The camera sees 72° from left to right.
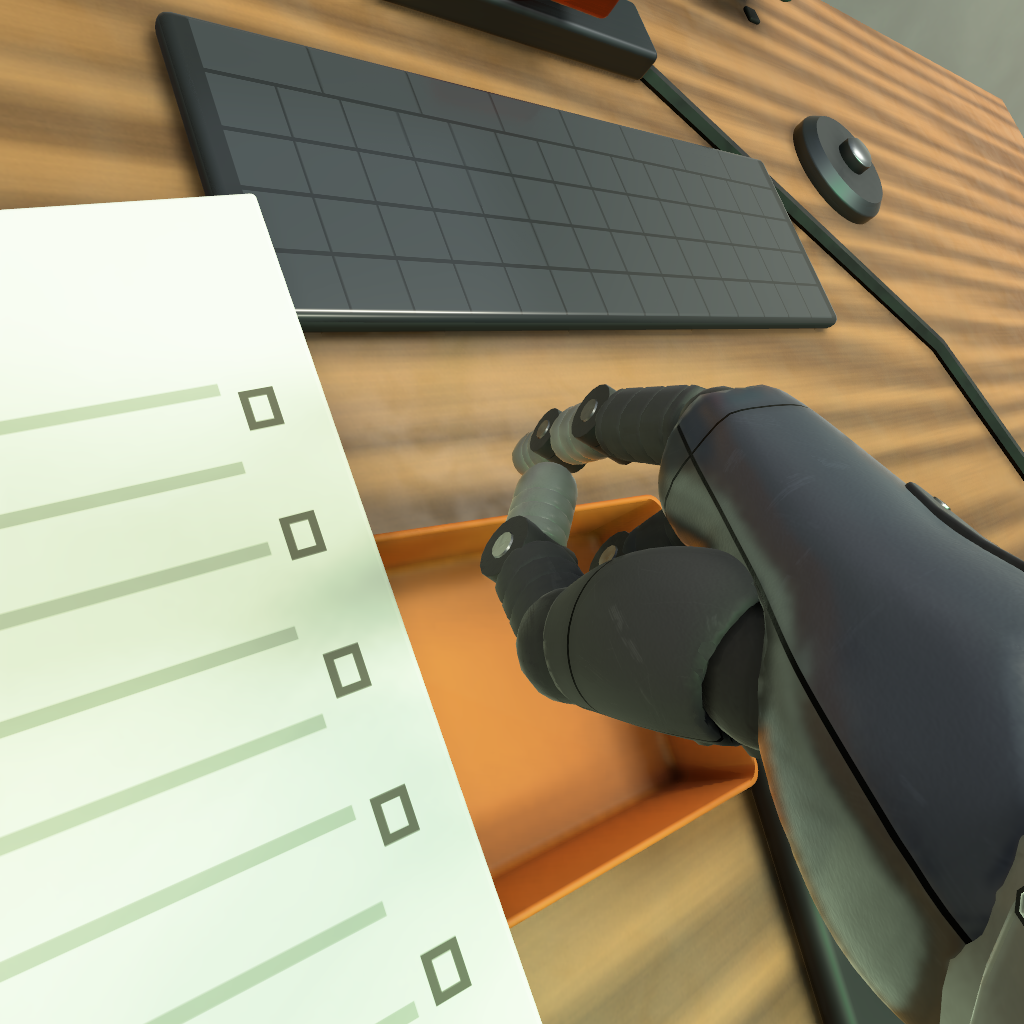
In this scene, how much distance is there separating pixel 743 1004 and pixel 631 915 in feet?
0.24

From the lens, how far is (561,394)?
1.265 ft

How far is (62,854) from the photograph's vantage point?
0.565 feet

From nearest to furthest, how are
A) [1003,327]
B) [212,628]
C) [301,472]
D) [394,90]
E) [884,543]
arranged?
[884,543]
[212,628]
[301,472]
[394,90]
[1003,327]

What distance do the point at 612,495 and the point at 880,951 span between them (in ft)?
1.03

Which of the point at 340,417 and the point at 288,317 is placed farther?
the point at 340,417

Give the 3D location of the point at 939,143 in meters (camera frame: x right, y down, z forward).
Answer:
(0.587, -0.506, 0.973)

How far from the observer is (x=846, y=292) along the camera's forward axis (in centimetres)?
63.4

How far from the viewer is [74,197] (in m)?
0.28

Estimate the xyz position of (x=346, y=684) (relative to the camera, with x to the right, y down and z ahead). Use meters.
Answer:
(-0.048, 0.050, 0.207)

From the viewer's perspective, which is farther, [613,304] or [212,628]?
[613,304]

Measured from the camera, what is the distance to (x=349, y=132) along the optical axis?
0.35m

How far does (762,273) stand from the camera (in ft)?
1.74

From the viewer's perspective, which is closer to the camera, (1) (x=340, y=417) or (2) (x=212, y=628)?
(2) (x=212, y=628)

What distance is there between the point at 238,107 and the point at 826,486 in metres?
0.33

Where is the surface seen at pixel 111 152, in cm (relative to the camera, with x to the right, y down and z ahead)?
(-16.4, -14.7, 29.0)

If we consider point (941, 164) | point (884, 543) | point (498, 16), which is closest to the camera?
point (884, 543)

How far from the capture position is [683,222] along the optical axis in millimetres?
493

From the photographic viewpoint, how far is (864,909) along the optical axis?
0.07m

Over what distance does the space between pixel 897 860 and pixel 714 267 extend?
0.49 metres

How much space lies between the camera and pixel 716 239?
510 millimetres

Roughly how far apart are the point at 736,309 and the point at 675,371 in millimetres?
83

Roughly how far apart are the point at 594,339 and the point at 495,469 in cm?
12.5
